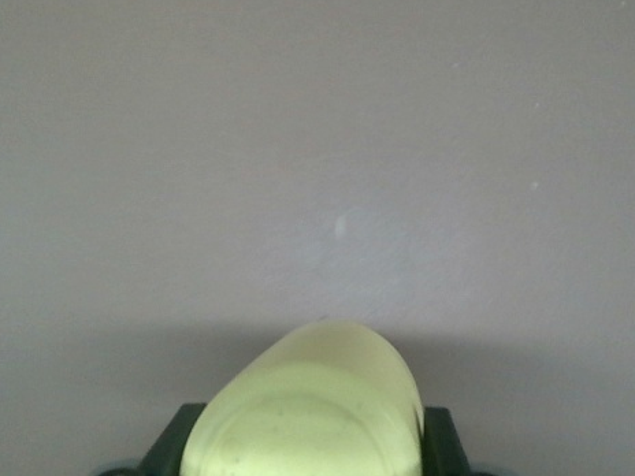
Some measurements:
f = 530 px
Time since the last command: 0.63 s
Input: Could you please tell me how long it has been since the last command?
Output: It has been 0.63 s since the last command.
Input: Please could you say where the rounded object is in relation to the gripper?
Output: Between the gripper's fingers
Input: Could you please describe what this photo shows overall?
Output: A smooth, rounded, pale yellow-green object, possibly a cup, sits at the bottom of the view between the dark fingers of a gripper. Behind it is a plain grey surface with a soft shadow and a few small pale specks.
Input: What depth would a depth sensor at the camera report for the point at <91, 44>?
Output: About 10.9 in.
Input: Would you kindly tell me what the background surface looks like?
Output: A plain, smooth grey surface
Input: Tell me the distance between the yellow cup located at <309, 456> and the point at <230, 365>.
Output: About 5.2 in.
Input: Depth reading at the yellow cup located at <309, 456>?
Output: About 4.8 in.
Input: Camera-to-point at <144, 181> range?
Output: About 10.4 in.
